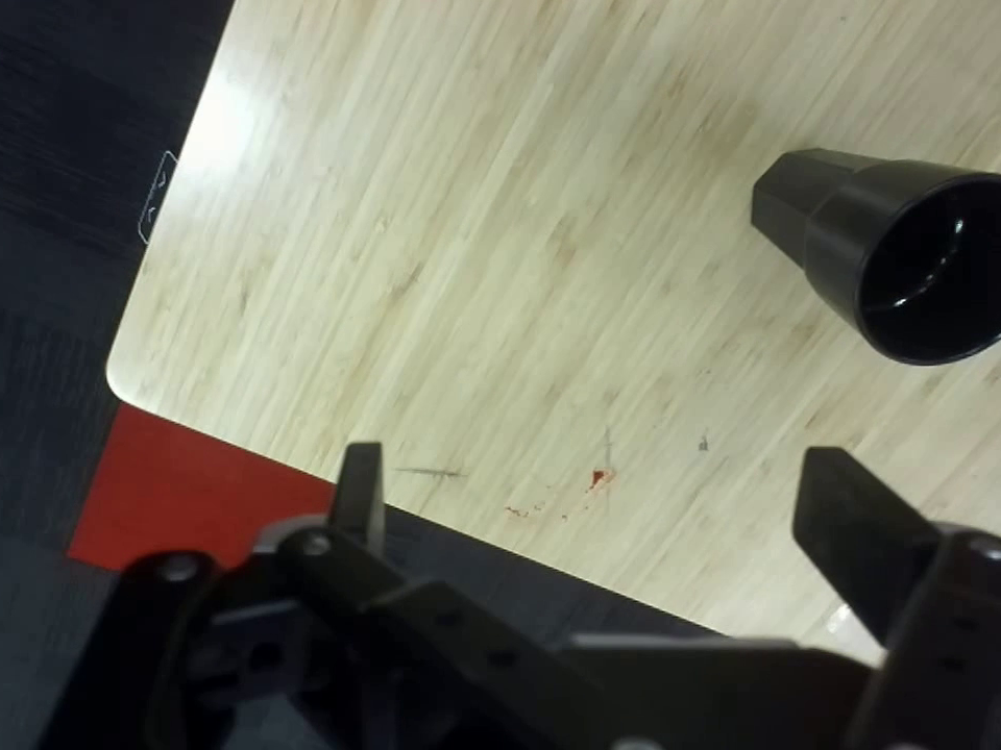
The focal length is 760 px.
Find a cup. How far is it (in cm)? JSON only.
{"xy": [860, 234], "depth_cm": 29.8}
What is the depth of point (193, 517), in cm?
152.7
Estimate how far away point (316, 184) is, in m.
0.400
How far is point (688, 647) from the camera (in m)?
0.097
